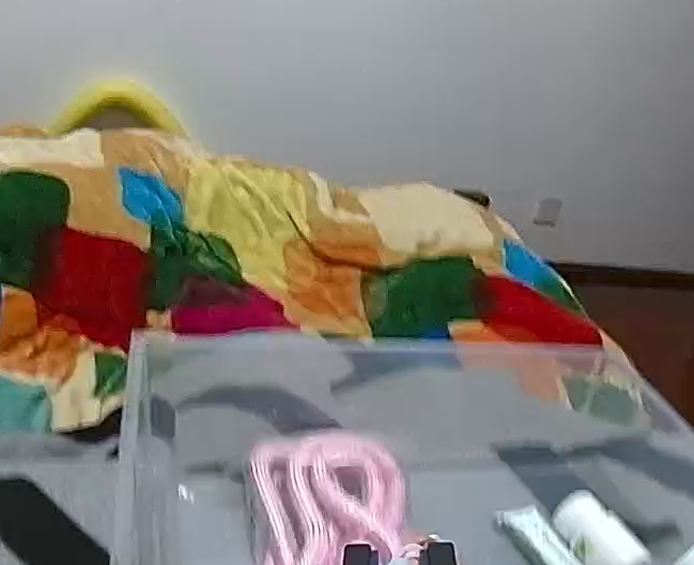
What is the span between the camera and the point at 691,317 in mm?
2138

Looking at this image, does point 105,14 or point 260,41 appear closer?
point 105,14

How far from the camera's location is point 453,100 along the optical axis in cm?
179.1

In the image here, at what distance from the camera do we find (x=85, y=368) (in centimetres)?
59.9

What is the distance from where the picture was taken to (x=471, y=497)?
32.4 centimetres

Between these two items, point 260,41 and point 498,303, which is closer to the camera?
point 498,303

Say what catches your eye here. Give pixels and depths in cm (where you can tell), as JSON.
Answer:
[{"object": "small tube", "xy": [538, 544], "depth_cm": 28.0}, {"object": "white bottle", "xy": [602, 533], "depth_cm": 26.9}, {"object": "clear plastic box", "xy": [148, 479]}, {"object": "pink coiled cord", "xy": [313, 506]}, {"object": "patchwork quilt", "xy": [148, 265], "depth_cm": 71.7}]

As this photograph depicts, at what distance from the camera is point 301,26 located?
1593 millimetres

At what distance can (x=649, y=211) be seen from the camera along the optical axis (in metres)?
2.152

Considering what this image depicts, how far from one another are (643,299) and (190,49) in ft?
5.601

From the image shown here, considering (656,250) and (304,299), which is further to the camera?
(656,250)

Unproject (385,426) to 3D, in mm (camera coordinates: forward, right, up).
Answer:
(325, 19, -72)

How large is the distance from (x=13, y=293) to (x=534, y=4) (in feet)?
5.235

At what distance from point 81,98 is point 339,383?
146.0 cm

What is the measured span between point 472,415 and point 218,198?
57.6 centimetres

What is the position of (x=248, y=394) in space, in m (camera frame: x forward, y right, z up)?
(0.299, -0.046, -0.051)

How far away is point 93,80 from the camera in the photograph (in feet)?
4.954

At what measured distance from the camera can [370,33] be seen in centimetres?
164.4
